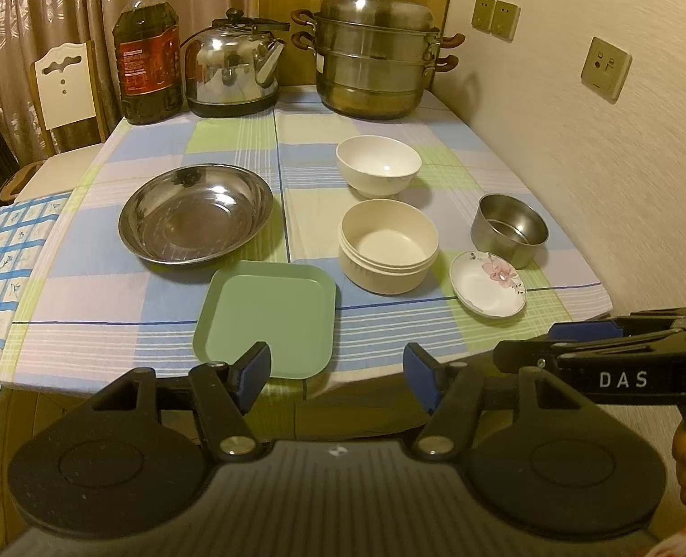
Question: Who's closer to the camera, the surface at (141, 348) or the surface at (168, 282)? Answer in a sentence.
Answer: The surface at (141, 348) is closest.

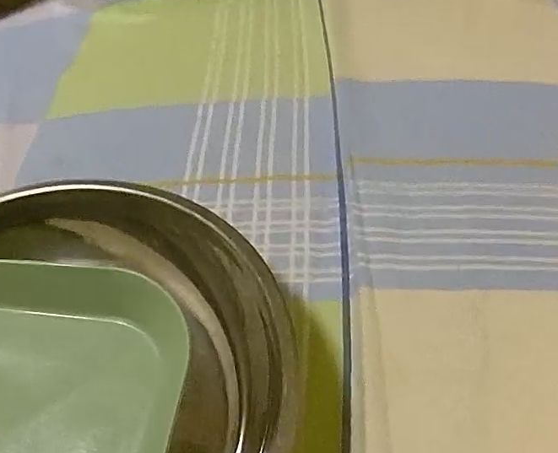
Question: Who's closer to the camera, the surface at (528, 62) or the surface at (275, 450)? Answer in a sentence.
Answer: The surface at (275, 450) is closest.

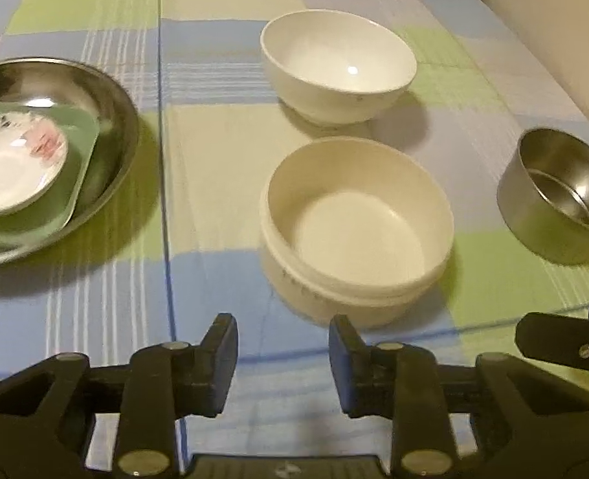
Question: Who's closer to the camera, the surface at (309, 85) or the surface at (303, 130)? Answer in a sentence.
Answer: The surface at (309, 85) is closest.

